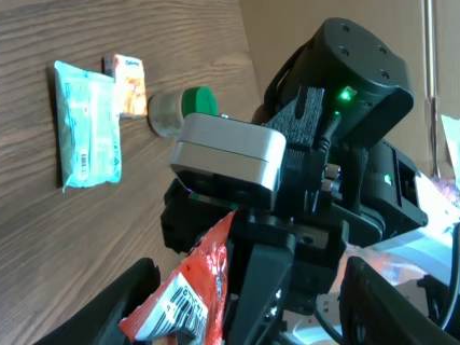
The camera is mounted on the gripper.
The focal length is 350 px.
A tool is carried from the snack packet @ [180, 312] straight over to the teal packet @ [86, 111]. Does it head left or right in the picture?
Left.
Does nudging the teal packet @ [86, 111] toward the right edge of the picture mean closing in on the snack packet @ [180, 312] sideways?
Yes.
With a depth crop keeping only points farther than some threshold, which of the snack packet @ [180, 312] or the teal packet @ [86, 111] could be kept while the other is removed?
The teal packet.
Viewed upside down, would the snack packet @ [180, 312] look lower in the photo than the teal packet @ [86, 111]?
No.
